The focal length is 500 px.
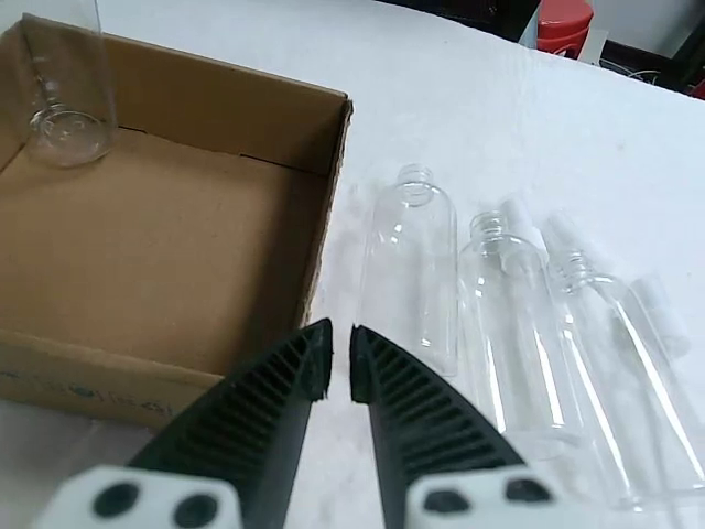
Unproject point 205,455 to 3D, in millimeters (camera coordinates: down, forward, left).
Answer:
(34, 86, 24)

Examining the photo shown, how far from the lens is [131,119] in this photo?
25.6 cm

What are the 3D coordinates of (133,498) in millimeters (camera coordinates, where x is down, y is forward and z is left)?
(35, 72, 31)

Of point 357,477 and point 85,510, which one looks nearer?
point 85,510

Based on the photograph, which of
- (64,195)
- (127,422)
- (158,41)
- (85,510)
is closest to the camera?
(85,510)

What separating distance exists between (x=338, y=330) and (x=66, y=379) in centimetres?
10.6

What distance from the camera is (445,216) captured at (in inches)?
10.68

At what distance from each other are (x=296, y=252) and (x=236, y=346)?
0.054 metres

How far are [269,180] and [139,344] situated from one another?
4.15 inches

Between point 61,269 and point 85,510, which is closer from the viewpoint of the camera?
point 85,510

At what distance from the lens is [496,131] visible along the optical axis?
0.324m

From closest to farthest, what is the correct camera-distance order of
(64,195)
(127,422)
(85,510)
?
1. (85,510)
2. (127,422)
3. (64,195)

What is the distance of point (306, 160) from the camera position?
0.851 ft

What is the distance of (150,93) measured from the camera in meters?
0.242

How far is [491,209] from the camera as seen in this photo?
0.281 meters

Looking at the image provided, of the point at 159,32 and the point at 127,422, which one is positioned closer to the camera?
the point at 127,422

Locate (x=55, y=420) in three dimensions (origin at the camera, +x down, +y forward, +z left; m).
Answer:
(0.059, 0.181, 0.105)

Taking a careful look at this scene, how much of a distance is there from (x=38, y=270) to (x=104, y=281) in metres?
0.027

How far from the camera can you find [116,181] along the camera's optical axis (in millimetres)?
244

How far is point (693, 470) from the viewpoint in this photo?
21.0 cm

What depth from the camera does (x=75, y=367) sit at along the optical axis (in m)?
0.144

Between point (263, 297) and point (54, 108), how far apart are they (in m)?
0.134

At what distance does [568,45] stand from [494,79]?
692 millimetres
